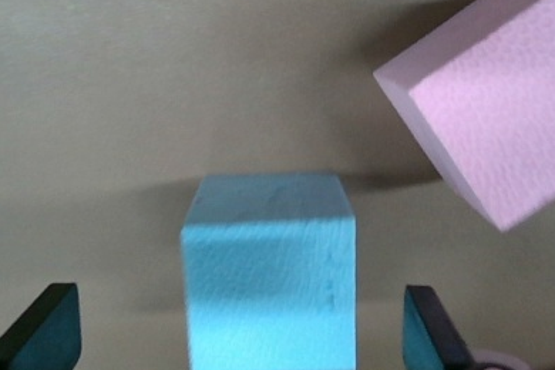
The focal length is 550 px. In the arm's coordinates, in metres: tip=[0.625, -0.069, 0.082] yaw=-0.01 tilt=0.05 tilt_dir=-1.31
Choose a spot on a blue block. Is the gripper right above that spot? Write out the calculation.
Blue block: pixel (266, 241)
Going straight down, the gripper lands at: (244, 290)
Offset right in the image ≈ 0.008 m
Offset up in the image ≈ 0.017 m
Image right, in the arm's axes = (cos(yaw), sin(yaw)) = (cos(-0.01), sin(-0.01)) = (1.000, -0.010)
Image up, in the arm's axes = (-sin(yaw), cos(yaw)) = (0.010, 1.000)
Move = offset right * image right + offset up * image up = 0.008 * (1.000, -0.010) + 0.017 * (0.010, 1.000) = (0.008, 0.017) m
Goal = tip + move = (0.625, -0.069) + (0.008, 0.017) = (0.633, -0.052) m
Length of the move = sqrt(0.008^2 + 0.017^2) = 0.019 m
Lined up (within 0.02 m)? 0.019 < 0.02, so yes
